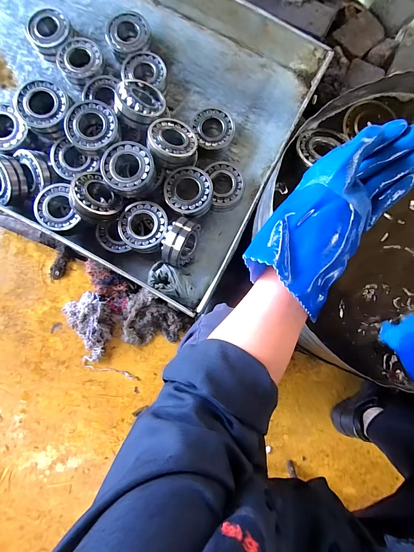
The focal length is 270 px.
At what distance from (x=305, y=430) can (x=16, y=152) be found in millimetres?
1047

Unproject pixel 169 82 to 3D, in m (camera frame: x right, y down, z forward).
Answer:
(-0.101, -0.516, 0.717)

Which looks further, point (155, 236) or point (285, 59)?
point (285, 59)

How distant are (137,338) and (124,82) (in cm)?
63.8

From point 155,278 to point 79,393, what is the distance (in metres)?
0.45

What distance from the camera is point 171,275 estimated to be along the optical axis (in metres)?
0.64

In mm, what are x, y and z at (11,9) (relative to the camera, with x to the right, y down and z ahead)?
(-498, -679, 688)

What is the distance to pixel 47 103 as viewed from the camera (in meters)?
0.59

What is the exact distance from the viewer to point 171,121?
640 mm

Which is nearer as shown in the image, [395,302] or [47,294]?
[395,302]

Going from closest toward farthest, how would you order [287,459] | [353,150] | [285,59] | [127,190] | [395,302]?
[353,150], [395,302], [127,190], [285,59], [287,459]

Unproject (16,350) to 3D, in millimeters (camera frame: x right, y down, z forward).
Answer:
(-565, 221, 800)

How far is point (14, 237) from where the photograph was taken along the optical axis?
0.80 m

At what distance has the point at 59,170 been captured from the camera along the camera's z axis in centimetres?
62.2

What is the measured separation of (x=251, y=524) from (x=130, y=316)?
0.63 meters

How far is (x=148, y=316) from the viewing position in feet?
2.50

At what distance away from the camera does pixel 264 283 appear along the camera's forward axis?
0.970 ft

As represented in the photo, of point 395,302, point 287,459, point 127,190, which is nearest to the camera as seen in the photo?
point 395,302

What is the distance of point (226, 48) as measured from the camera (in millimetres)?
720

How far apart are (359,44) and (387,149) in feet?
2.65

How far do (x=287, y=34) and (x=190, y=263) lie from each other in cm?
59.9

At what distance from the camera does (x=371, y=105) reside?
541 mm

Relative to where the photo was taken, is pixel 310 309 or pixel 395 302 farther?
pixel 395 302
